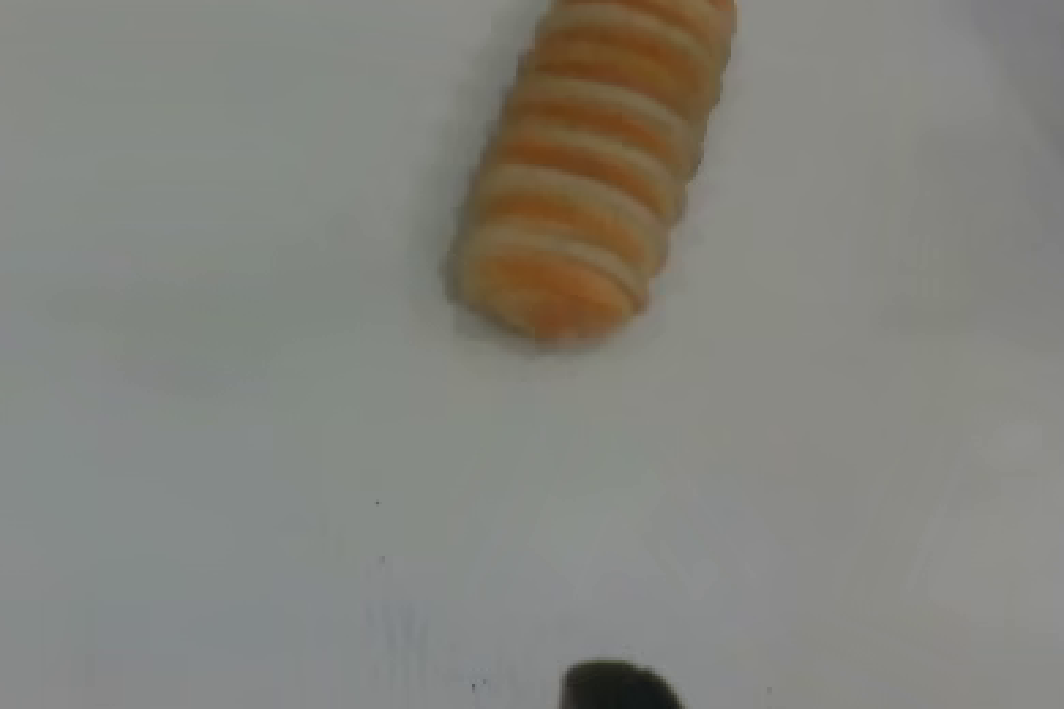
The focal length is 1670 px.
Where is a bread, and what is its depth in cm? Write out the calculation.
Location: (596, 137)
Edges: (504, 104), (691, 179)
Apparent size = √((691 − 504)² + (179 − 104)²) = 201 px
Physical size ≈ 6.3 cm
Distance = focal length × physical size / apparent size = 1670 × 6.3 / 201 = 52.3 cm
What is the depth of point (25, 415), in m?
0.50
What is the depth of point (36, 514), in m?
0.49
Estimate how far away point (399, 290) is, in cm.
53.0
